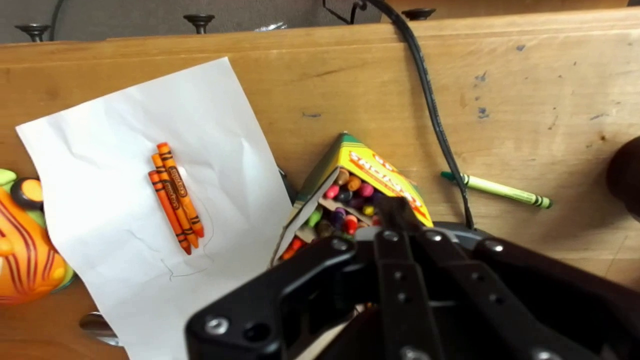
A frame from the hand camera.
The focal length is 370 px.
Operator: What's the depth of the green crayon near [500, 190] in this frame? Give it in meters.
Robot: Approximately 0.286 meters.
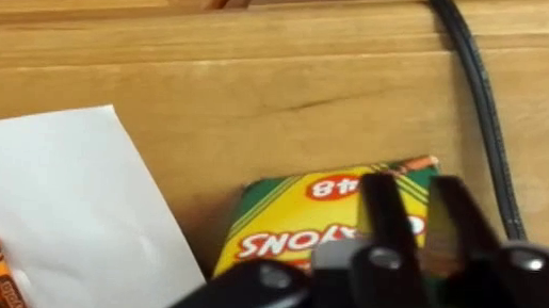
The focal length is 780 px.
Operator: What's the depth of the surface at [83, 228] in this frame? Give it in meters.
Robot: Approximately 0.303 meters.
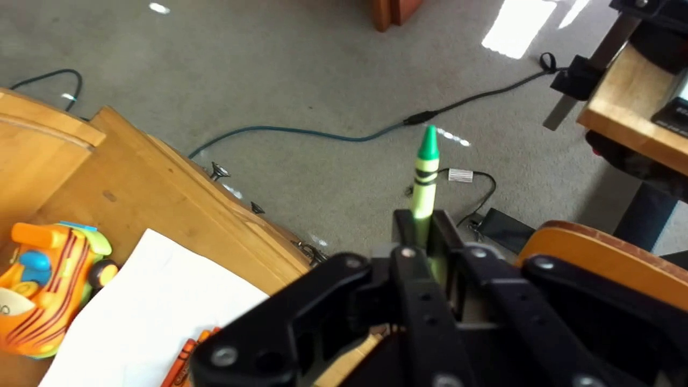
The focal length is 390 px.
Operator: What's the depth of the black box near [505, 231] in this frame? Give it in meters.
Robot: Approximately 0.964 meters.
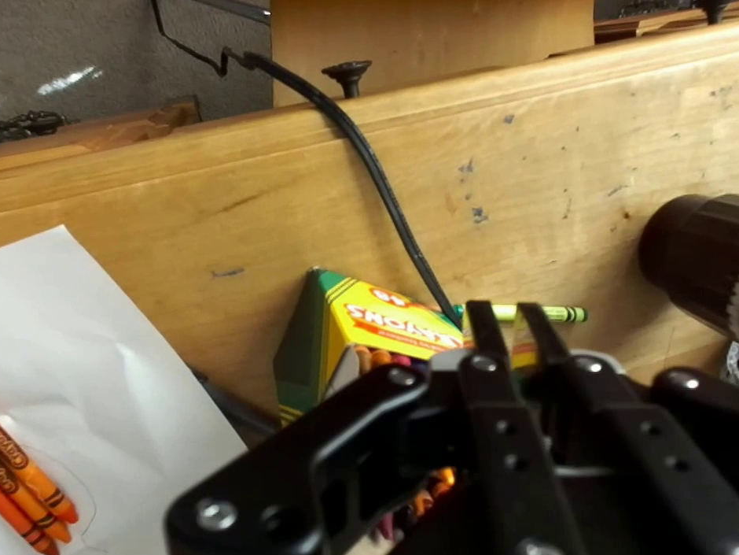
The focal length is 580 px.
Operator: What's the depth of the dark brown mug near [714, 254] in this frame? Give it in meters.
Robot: Approximately 0.274 meters.
